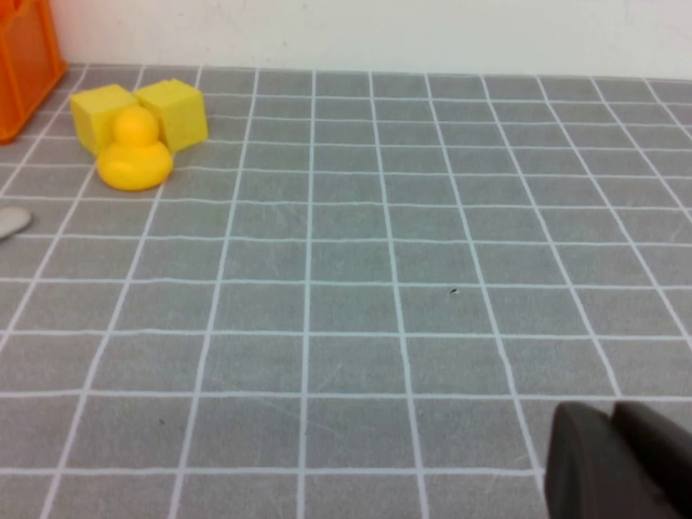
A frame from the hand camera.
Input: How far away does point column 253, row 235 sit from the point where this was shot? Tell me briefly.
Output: It's roughly 0.395 metres from the lens.
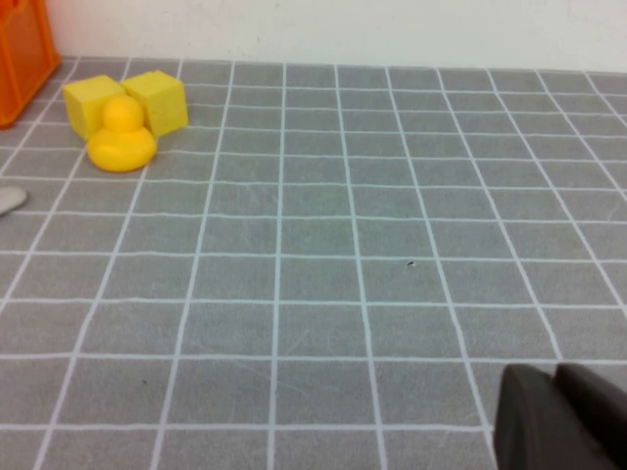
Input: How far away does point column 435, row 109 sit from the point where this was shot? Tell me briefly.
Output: It's roughly 0.522 metres from the lens.
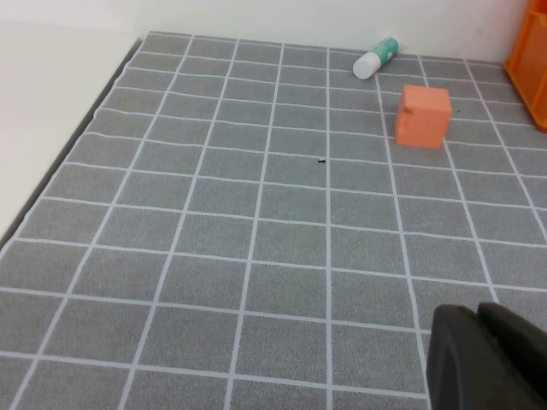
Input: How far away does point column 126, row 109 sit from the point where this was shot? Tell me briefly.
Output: It's roughly 0.444 metres from the lens.
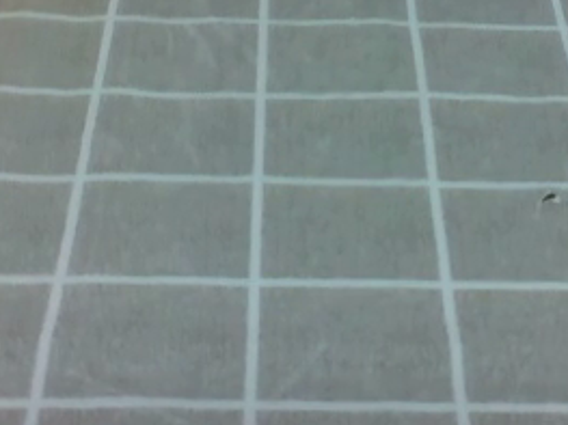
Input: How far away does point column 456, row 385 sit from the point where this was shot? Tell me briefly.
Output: It's roughly 0.314 metres from the lens.
